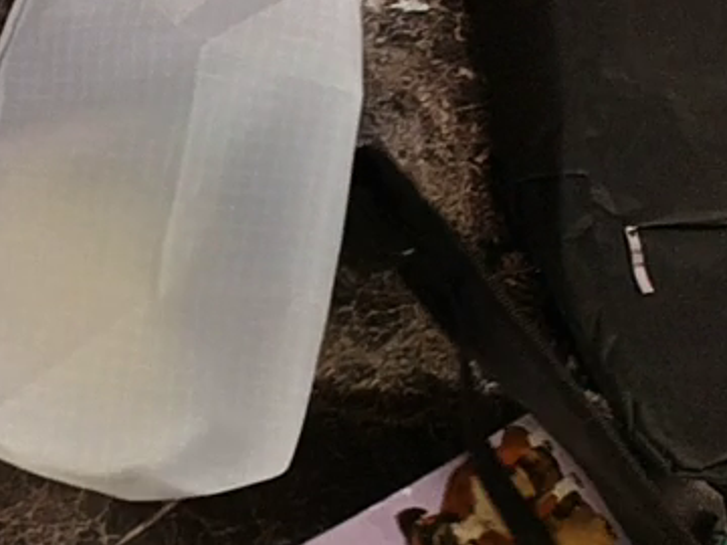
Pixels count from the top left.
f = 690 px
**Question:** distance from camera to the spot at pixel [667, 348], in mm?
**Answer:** 275 millimetres

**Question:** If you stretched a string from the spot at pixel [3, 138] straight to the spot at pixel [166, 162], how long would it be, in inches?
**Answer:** 2.1 inches

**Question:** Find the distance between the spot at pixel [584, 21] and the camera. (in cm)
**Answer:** 27.1 centimetres

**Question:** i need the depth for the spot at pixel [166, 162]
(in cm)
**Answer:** 19.0 centimetres

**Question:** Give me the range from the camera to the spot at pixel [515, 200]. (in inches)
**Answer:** 11.1 inches

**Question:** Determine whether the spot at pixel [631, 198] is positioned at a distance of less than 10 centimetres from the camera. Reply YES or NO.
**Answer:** NO

